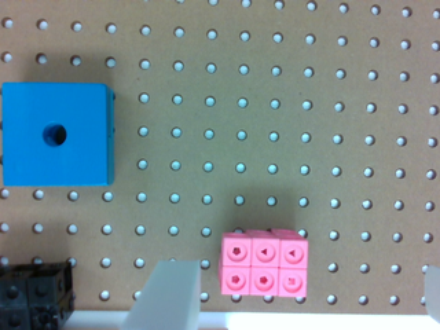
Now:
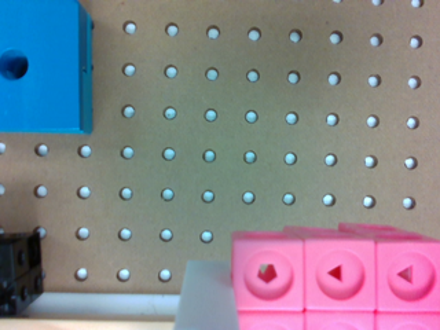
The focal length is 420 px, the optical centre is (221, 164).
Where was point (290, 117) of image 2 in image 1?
[272, 168]
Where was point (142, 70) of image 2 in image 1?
[153, 132]
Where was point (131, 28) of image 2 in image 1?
[144, 98]
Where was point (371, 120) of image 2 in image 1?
[336, 170]
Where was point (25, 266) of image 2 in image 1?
[62, 291]
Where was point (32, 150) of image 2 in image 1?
[65, 196]
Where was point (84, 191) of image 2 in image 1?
[107, 229]
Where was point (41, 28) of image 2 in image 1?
[77, 106]
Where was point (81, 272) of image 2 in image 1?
[104, 294]
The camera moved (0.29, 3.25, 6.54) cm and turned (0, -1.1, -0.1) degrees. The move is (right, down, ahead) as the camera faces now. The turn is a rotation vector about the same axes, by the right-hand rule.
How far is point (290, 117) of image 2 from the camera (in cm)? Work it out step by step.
Same point in image 1: (272, 168)
Lens distortion: small
Corrected for the turn = (272, 168) rotated by (0, 1.1, 0.1) degrees = (280, 168)
Disparity in y = 168 - 117 = 51 px
Pixels from centre = 168 - 164 = 4 px
Depth = (focal length × move down - pixels from centre × move ahead) / disparity = (420 × 3.25 - 4 × 6.54) / 51 = (1365 - 26.16) / 51 = 1338.84 / 51 = 26.3 cm
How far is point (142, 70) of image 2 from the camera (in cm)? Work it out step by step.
Same point in image 1: (153, 132)
Lens distortion: small
Corrected for the turn = (153, 132) rotated by (0, 1.1, 0.1) degrees = (161, 132)
Disparity in y = 132 - 70 = 62 px
Pixels from centre = 132 - 164 = -32 px
Depth = (focal length × move down - pixels from centre × move ahead) / disparity = (420 × 3.25 - (-32) × 6.54) / 62 = (1365 - (-209.28)) / 62 = 1574.28 / 62 = 25.4 cm
